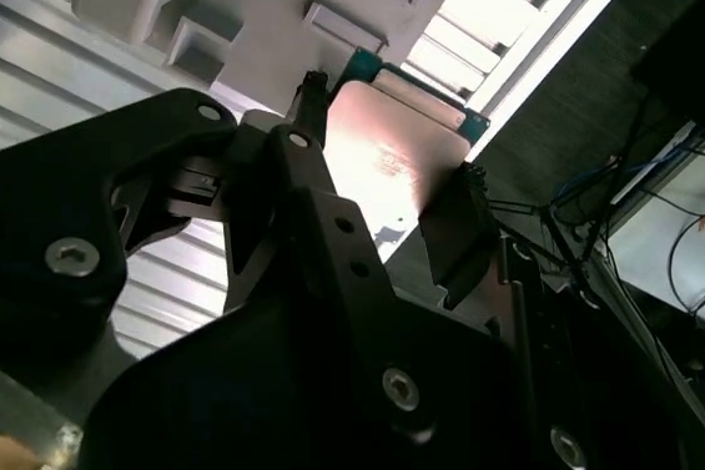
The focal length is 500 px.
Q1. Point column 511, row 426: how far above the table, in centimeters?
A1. It's 29.7cm up.

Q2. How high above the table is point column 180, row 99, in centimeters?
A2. It's 24.3cm up.

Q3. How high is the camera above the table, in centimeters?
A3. The camera is at 33.9cm.

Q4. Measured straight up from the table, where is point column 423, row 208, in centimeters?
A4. Its height is 21.3cm.

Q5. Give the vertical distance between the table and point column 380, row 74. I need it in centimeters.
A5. Its height is 21.2cm.

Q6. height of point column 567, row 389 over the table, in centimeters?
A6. Its height is 29.1cm.

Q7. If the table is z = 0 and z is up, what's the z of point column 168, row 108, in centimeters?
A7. Its height is 24.8cm.

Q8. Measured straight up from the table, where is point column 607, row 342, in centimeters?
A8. It's 27.2cm up.

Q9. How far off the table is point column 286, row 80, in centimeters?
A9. Its height is 0.0cm.

